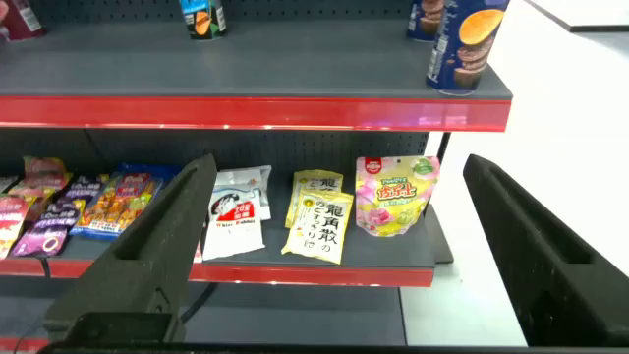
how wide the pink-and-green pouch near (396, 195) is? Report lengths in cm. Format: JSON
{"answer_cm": 16.4}
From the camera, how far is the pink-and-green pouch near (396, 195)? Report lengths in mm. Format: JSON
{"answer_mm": 689}
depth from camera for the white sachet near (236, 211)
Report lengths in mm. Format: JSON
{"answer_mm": 752}
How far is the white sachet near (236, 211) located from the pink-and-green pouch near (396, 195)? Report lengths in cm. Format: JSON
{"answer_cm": 36.3}
